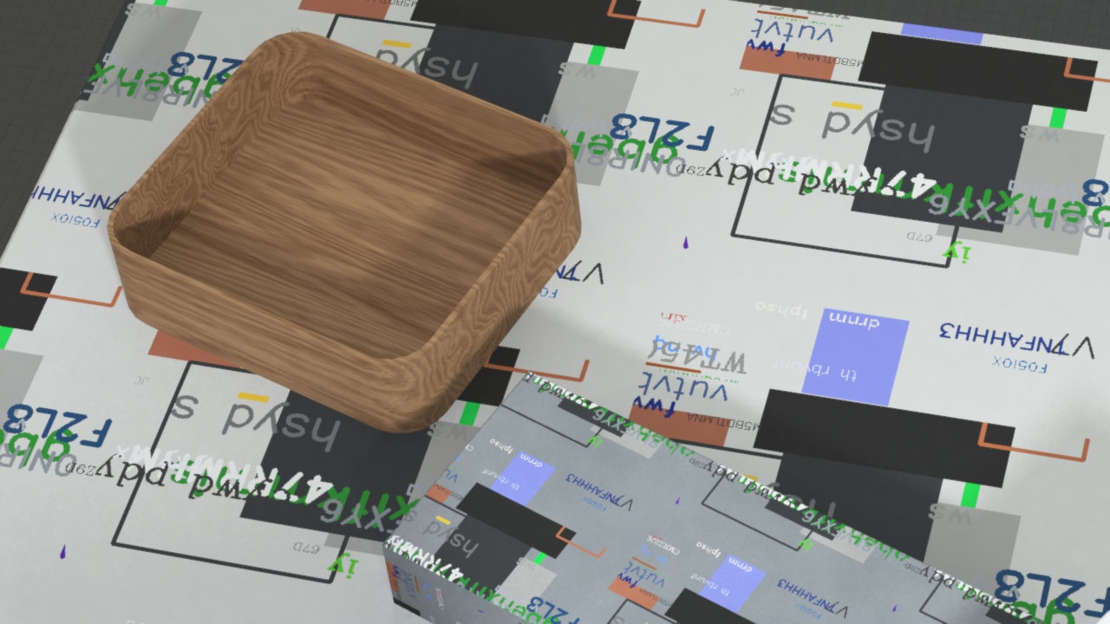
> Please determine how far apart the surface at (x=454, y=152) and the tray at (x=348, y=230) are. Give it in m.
0.049 metres.
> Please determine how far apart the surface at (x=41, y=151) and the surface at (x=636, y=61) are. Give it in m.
1.111 metres.
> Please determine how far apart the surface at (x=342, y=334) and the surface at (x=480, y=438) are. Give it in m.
0.093 metres.
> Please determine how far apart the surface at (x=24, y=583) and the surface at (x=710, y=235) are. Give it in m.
0.264 metres.
